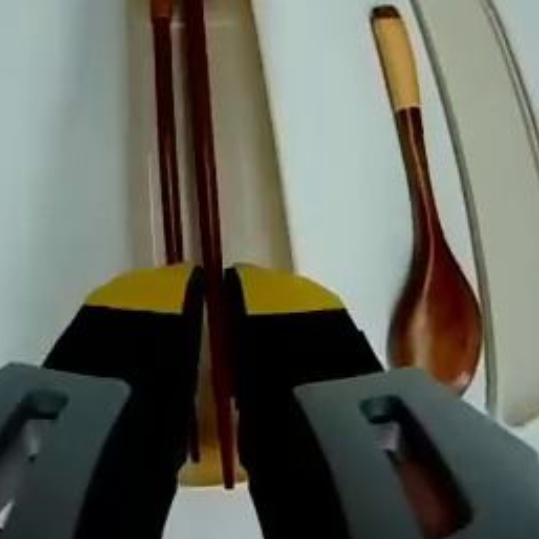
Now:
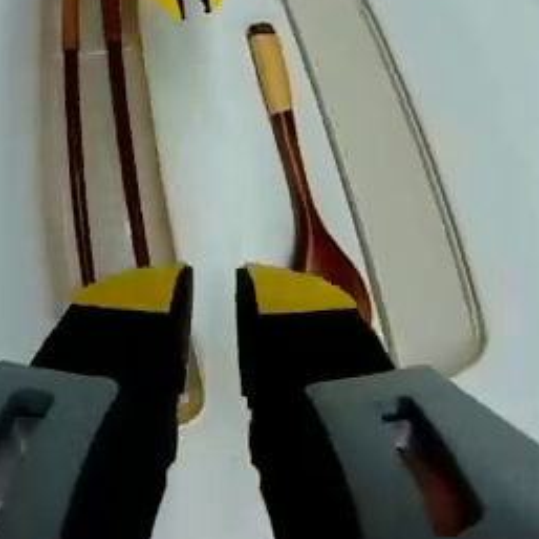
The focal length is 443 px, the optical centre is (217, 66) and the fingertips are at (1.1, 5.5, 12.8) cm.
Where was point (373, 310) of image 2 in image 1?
[482, 336]
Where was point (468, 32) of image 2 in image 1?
out of view
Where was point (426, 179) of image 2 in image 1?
out of view
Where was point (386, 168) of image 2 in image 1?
[506, 180]
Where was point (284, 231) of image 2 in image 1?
[405, 242]
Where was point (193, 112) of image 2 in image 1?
[311, 99]
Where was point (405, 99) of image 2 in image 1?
[525, 105]
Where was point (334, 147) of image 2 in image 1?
[457, 152]
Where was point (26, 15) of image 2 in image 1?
out of view
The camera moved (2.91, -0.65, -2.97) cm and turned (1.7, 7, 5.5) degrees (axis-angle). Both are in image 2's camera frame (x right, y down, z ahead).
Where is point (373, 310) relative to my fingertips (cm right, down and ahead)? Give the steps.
Match in image 1: (482, 336)
Lens distortion: too large to triangulate
Estimated depth: about 17.0 cm
Right of the camera: about 7.1 cm
Down from the camera: about 11.1 cm
Offset = (right, down, depth) - fingertips = (7.1, 11.1, 17.0) - (1.1, 5.5, 12.8) = (6.0, 5.6, 4.2) cm
Would the fingertips close on that exact spot? no
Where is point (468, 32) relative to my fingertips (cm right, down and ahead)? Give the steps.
Match in image 1: out of view, so can't triangulate
Estimated depth: about 27.3 cm
Right of the camera: about 17.5 cm
Down from the camera: about -2.4 cm
Offset = (right, down, depth) - fingertips = (17.5, -2.4, 27.3) - (1.1, 5.5, 12.8) = (16.4, -7.9, 14.5) cm
Would the fingertips close on that exact spot? no
